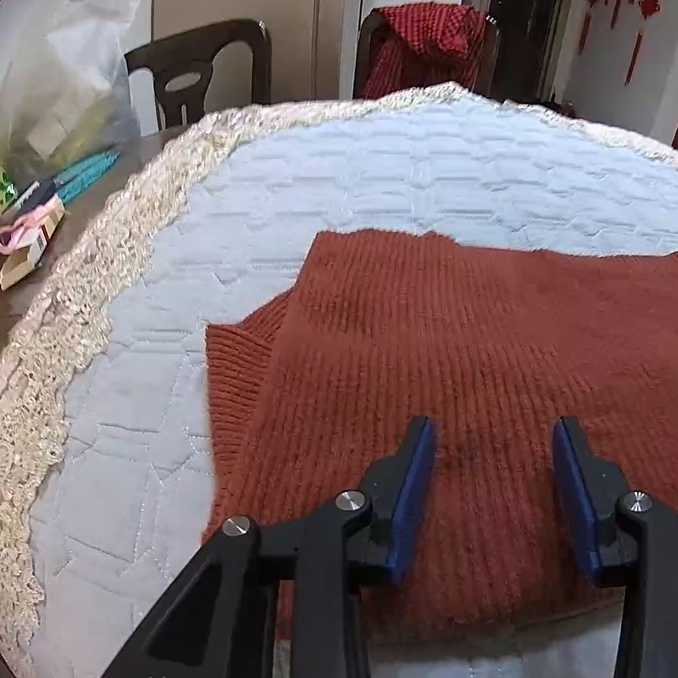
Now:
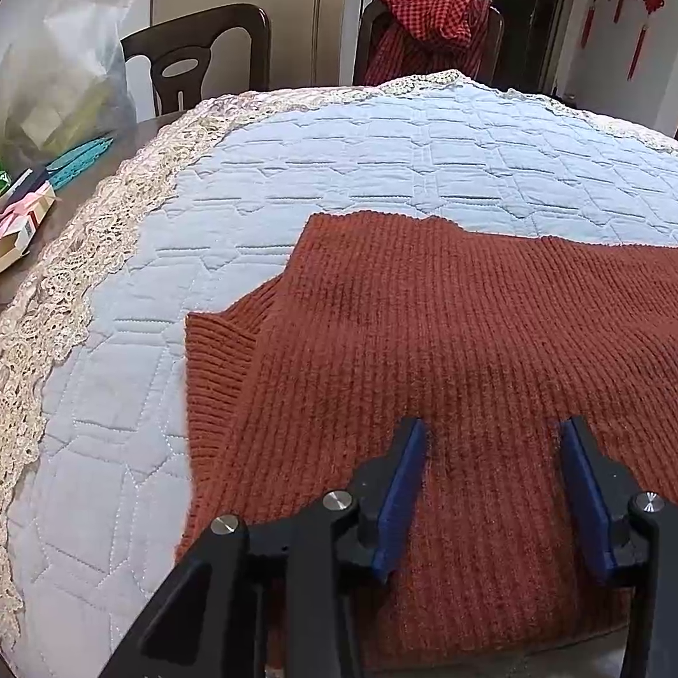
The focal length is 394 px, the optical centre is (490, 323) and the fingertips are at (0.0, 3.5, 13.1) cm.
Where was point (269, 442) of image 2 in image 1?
[284, 439]
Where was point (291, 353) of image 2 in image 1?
[303, 361]
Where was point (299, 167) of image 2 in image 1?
[303, 183]
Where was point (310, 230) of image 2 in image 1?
[317, 247]
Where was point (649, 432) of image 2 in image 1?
[629, 429]
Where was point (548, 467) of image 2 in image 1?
[535, 459]
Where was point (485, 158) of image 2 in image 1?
[481, 173]
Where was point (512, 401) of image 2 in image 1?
[503, 400]
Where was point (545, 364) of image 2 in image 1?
[535, 367]
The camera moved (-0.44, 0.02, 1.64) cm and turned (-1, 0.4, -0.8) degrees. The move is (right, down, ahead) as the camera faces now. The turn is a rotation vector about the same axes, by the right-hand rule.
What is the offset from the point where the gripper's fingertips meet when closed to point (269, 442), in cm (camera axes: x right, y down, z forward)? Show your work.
Same point in image 1: (284, 439)
Lens distortion: too large to triangulate
Depth by eye ~ 10.1 cm
Right of the camera ~ -6.7 cm
Down from the camera ~ 3.6 cm
Offset = (right, down, depth) - fingertips = (-6.7, 3.6, 10.1) - (0.0, 3.5, 13.1) = (-6.7, 0.1, -3.0) cm
Between the fingers? no
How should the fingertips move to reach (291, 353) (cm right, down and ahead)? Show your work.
Same point in image 1: (303, 361)
Lens distortion: too large to triangulate
Depth by eye ~ 12.4 cm
Right of the camera ~ -6.9 cm
Down from the camera ~ 1.0 cm
Offset = (right, down, depth) - fingertips = (-6.9, 1.0, 12.4) - (0.0, 3.5, 13.1) = (-6.9, -2.5, -0.7) cm
Between the fingers? no
